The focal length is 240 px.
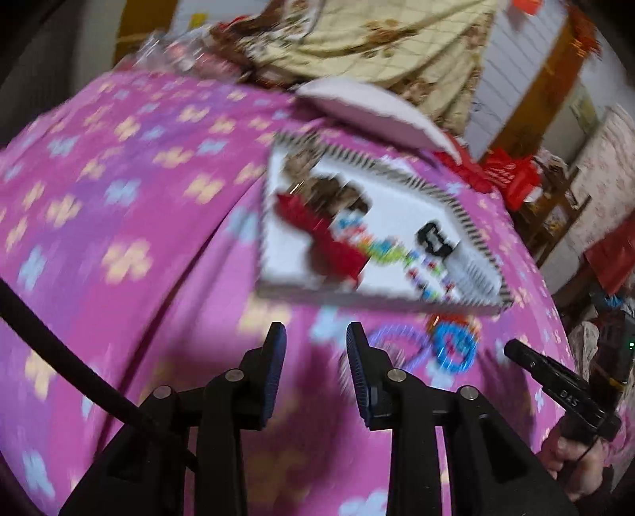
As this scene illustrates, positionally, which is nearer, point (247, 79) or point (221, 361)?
point (221, 361)

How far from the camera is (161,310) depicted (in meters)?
0.13

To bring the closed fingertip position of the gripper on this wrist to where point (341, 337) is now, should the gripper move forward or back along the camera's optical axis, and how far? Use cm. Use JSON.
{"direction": "forward", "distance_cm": 4.8}

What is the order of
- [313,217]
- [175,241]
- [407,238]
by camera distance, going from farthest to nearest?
1. [407,238]
2. [313,217]
3. [175,241]

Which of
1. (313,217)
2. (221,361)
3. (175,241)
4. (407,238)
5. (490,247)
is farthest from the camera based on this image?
(490,247)

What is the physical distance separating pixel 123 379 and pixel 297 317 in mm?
129

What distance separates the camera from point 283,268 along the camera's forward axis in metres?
0.20

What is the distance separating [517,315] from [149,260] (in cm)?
51.1

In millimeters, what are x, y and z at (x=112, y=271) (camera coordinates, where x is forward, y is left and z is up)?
(137, 156, -4)

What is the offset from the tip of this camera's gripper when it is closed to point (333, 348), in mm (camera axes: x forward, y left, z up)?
(40, -12, -25)

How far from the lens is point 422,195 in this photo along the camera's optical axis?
376 millimetres

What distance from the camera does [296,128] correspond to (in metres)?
0.40

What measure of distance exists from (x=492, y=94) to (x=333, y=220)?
1.36 m

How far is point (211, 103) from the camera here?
1.193 feet

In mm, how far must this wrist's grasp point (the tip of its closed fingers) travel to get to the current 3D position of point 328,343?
47

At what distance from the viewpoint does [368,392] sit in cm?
7.2

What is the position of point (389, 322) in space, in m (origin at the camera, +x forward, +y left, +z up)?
(0.203, -0.063, -0.049)

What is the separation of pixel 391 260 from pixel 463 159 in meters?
0.64

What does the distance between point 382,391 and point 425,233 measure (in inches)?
10.85

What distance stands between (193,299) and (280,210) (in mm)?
112

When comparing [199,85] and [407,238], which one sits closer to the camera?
[407,238]

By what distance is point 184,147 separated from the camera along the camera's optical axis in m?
0.25

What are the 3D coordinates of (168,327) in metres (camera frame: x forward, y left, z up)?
(0.130, 0.094, -0.038)

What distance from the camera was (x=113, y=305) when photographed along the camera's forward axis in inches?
4.88

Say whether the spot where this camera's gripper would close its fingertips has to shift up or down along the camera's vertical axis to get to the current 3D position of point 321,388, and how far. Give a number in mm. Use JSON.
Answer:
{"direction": "down", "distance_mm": 47}

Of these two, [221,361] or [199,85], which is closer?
[221,361]

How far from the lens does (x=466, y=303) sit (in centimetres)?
20.7
